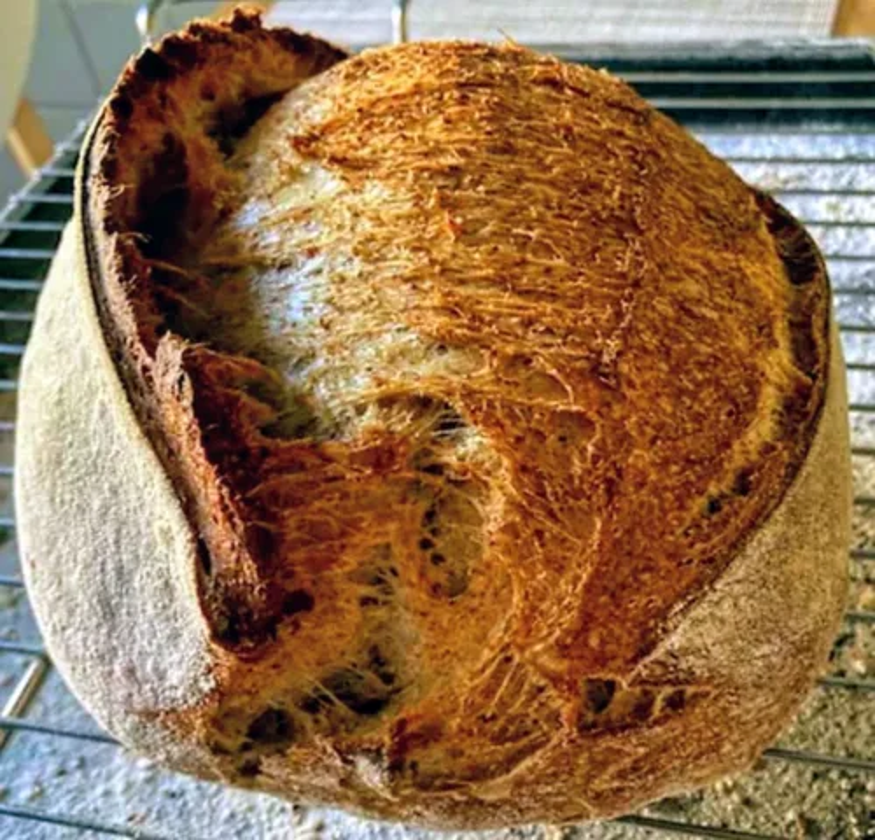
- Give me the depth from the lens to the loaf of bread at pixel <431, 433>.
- approx. 50.7 centimetres
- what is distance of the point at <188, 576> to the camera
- approx. 50.7 centimetres
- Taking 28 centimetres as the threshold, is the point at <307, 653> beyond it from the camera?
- yes
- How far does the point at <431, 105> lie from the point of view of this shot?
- approx. 55.6 centimetres
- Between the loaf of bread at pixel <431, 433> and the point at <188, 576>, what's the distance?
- approx. 7.0 centimetres
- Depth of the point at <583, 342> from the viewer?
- approx. 50.9 centimetres
